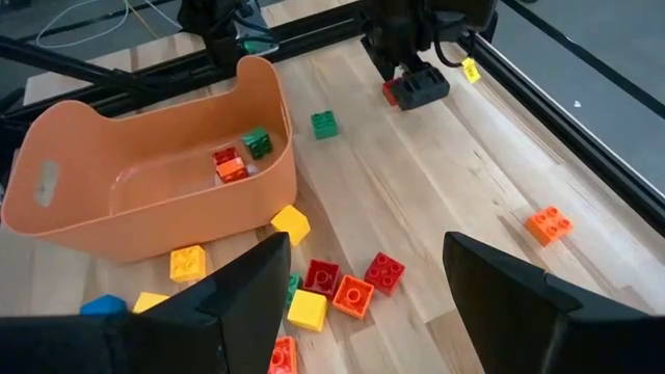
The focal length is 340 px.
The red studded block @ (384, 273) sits 0.250 m from the gripper's fingertips.
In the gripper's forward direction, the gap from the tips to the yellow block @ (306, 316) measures 0.159 m.
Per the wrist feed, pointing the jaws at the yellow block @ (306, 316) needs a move down.
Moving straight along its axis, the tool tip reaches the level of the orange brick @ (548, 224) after 0.224 m.
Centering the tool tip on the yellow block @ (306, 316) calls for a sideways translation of 0.042 m to the left.
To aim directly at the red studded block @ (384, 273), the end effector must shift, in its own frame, down.
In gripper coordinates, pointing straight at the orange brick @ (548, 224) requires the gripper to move down.
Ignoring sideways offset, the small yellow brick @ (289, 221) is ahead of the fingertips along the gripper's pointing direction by 0.242 m.
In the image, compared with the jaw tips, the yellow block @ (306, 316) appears lower.
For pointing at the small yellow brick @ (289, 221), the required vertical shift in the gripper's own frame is down.
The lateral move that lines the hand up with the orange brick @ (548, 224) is 0.212 m to the right.
